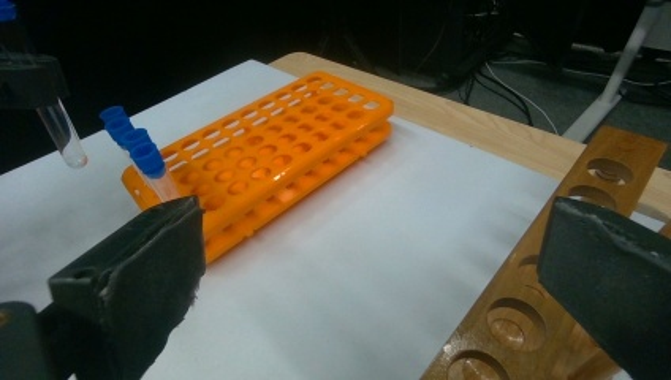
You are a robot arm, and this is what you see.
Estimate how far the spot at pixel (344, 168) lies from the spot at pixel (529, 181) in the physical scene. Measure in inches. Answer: 6.7
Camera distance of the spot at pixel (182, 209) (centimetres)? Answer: 7.8
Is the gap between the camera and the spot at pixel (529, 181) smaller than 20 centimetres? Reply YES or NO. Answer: NO
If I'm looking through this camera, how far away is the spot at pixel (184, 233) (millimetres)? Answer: 77
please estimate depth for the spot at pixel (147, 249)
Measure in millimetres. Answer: 65
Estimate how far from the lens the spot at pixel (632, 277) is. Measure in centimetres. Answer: 6.3
